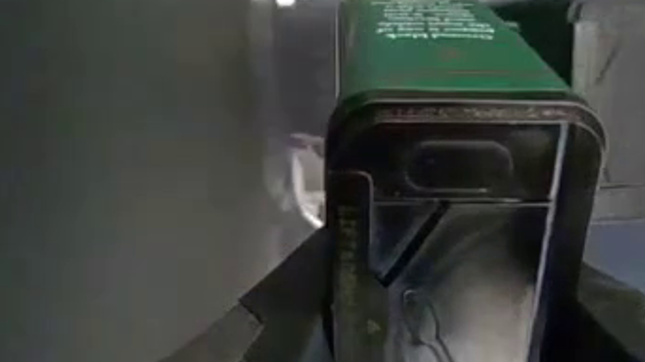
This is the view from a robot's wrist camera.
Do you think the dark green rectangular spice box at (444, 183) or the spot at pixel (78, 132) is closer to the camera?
the dark green rectangular spice box at (444, 183)

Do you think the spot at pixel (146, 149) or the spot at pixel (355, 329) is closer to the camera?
the spot at pixel (355, 329)

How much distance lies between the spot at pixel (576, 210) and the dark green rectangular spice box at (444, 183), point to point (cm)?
1.6 centimetres

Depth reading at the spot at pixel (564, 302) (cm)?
7.4 centimetres

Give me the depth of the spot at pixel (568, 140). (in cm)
6.6 centimetres

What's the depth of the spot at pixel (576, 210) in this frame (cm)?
7.0 centimetres

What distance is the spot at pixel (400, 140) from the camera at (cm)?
6.7 centimetres

